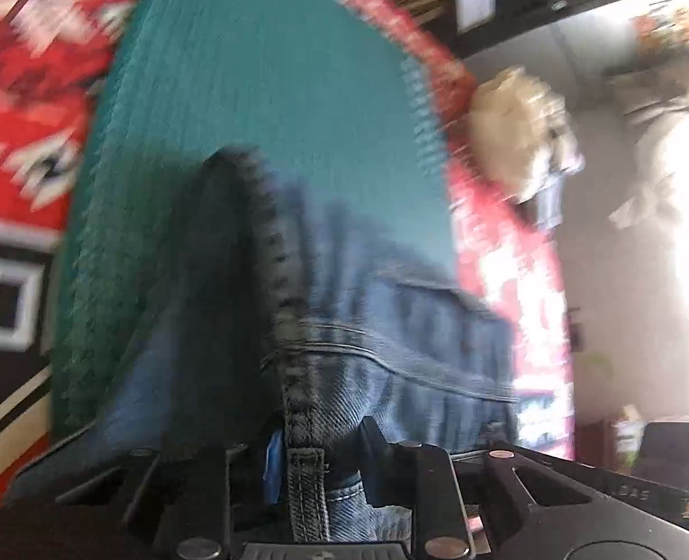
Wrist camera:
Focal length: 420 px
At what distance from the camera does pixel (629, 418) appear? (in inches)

~41.1 in

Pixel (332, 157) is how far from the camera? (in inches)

~10.5 in

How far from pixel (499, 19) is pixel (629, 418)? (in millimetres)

~1392 mm

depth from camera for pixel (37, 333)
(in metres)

~0.121 m

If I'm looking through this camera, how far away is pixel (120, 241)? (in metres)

~0.153 m

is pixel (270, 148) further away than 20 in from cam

no

